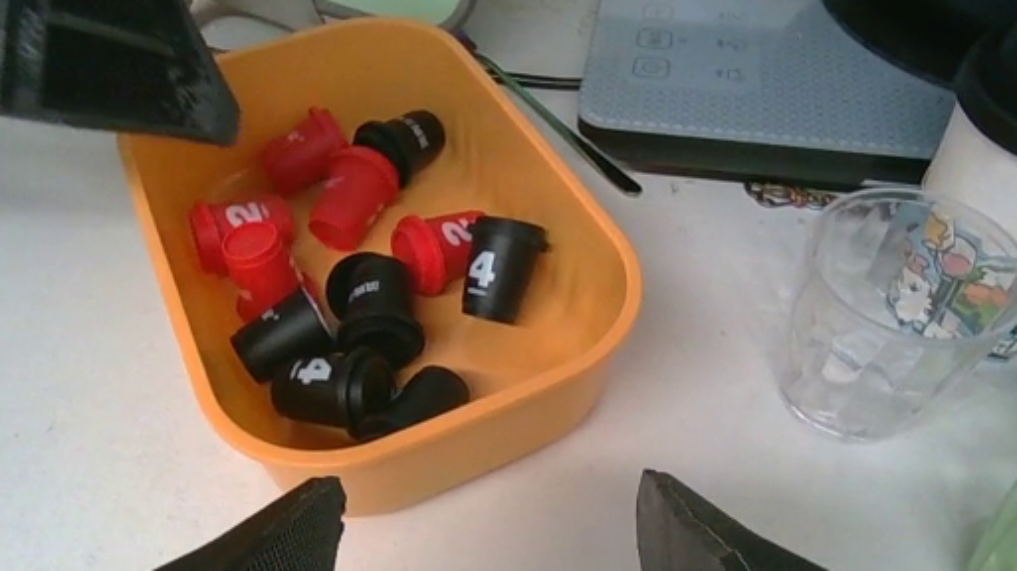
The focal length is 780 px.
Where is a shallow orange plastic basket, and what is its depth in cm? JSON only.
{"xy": [512, 185], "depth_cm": 35.8}
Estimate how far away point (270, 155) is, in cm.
39.0
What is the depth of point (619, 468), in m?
0.310
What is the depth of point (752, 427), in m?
0.320
